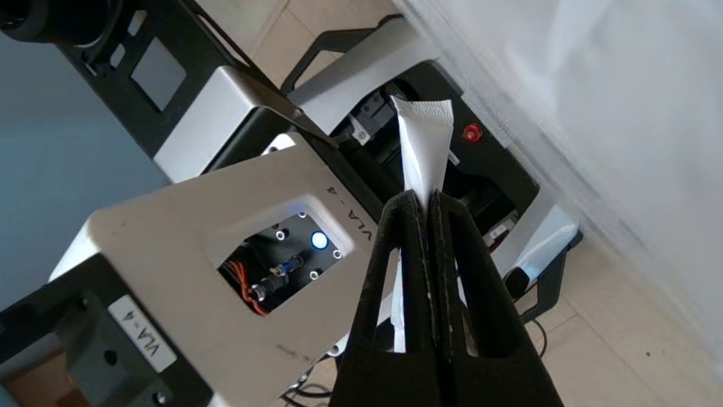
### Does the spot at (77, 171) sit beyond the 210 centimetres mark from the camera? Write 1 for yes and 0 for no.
0

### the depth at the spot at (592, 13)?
17.9 centimetres

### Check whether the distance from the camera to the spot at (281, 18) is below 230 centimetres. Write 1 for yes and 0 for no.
1

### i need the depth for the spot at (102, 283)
23.8 centimetres

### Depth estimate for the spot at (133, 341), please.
23.2 centimetres

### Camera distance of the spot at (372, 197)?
49.3 centimetres

